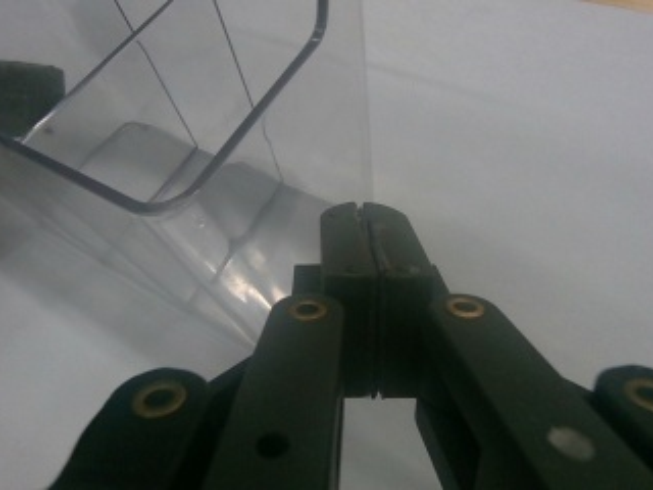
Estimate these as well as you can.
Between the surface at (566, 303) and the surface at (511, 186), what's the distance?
Approximately 4.6 cm.

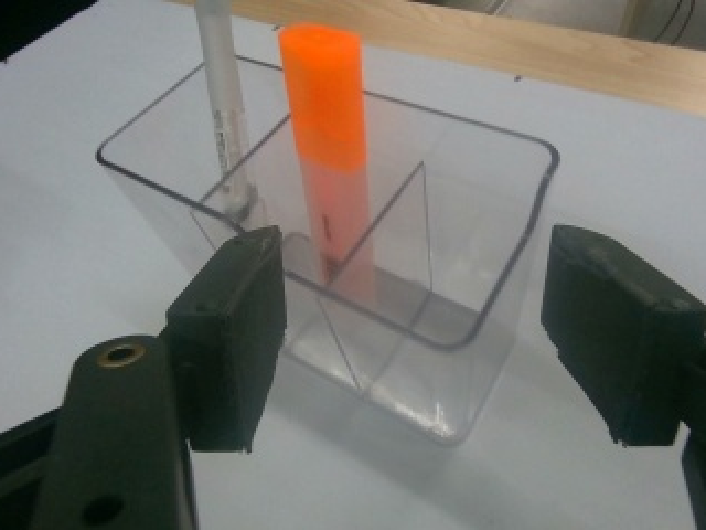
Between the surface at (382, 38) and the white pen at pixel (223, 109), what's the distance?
Approximately 25.9 cm.

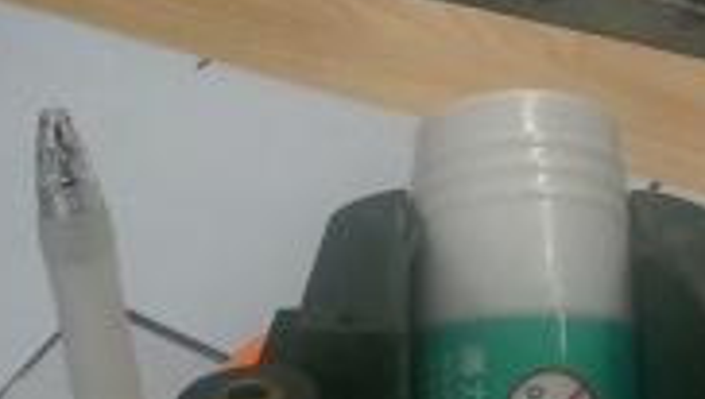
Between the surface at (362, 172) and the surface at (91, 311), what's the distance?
Approximately 18.5 cm.

